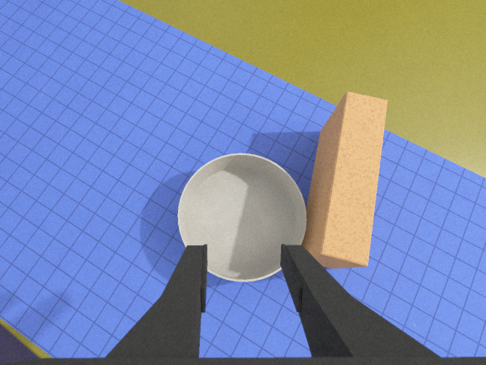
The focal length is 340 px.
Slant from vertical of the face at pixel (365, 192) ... 90°
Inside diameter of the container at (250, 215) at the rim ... 8.5 cm
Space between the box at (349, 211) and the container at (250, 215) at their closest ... 0.4 cm
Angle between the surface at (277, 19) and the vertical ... 90°
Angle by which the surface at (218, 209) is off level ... 0°
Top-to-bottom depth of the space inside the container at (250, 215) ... 2.7 cm
